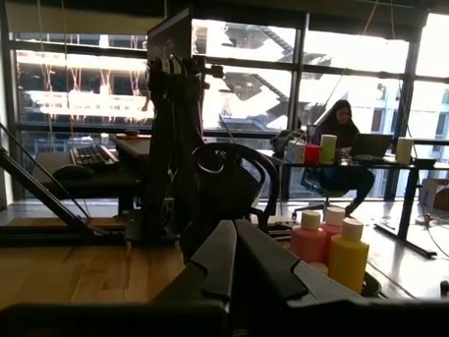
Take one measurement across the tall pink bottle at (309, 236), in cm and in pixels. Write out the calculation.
True span ≈ 4.8 cm
Edges: (291, 236), (325, 236)
Apparent span = 325 − 291 = 34 px
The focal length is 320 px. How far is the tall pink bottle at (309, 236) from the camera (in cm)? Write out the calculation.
Depth = focal length × true span / apparent span = 320 × 4.8 / 34 = 45.2 cm
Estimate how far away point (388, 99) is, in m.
3.87
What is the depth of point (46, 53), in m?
3.27
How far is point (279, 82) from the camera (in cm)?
362.0
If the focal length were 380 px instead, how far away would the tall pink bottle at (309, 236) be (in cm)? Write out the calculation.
Depth = focal length × true span / apparent span = 380 × 4.8 / 34 = 53.6 cm
